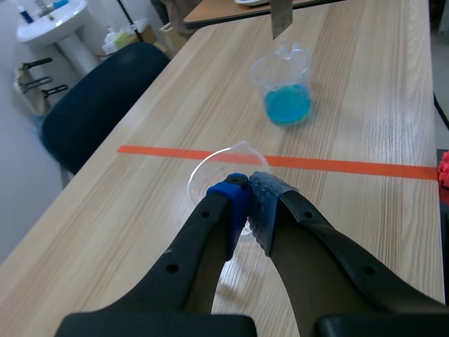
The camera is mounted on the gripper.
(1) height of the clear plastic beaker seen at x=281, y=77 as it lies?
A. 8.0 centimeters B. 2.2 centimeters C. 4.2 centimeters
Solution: A. 8.0 centimeters
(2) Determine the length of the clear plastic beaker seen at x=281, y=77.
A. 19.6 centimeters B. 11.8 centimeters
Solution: B. 11.8 centimeters
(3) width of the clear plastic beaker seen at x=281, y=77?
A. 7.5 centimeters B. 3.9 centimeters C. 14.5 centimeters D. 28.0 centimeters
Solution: A. 7.5 centimeters
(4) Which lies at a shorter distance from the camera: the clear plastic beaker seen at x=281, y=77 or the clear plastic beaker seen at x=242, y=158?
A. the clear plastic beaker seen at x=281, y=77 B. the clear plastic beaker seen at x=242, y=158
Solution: B. the clear plastic beaker seen at x=242, y=158
